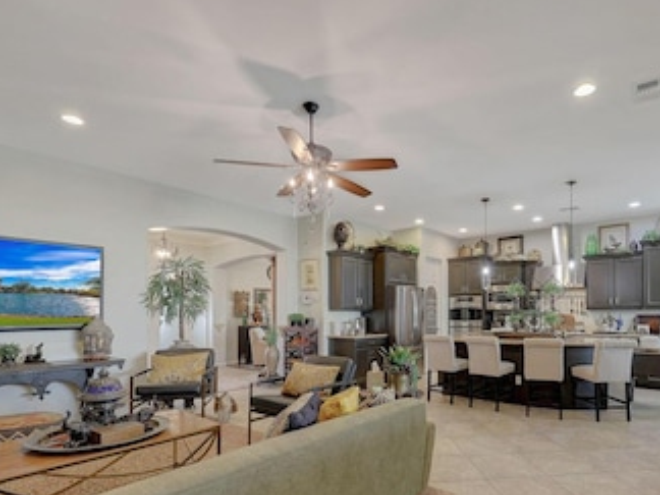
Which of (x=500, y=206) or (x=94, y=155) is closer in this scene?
(x=94, y=155)

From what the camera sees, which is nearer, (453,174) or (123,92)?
(123,92)

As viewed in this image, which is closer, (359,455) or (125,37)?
(359,455)

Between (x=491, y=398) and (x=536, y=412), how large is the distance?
69 centimetres

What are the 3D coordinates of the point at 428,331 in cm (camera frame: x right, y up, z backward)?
(208, -174, -785)

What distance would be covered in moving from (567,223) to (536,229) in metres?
0.67

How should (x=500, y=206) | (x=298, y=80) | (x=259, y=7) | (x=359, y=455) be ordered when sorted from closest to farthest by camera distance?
(x=359, y=455) → (x=259, y=7) → (x=298, y=80) → (x=500, y=206)

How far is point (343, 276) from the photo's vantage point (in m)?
6.69

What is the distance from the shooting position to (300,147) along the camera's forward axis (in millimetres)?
3212

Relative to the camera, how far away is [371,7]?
2.36 m

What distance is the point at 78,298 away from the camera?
4.80 metres

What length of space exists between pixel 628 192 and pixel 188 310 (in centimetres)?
621

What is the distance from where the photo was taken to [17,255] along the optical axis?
453 cm

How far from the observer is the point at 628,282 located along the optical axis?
19.9ft

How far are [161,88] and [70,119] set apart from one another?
1.10m

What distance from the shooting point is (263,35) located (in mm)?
2652

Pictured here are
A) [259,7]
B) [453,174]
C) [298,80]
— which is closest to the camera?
[259,7]

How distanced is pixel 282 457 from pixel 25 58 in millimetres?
2973

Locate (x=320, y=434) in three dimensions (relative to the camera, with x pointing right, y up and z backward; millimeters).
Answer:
(-22, -835, -1699)

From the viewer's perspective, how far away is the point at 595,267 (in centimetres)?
638

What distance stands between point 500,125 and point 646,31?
128 cm

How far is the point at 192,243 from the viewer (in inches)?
375

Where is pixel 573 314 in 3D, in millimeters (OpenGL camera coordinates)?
(4424, -1230, -6655)
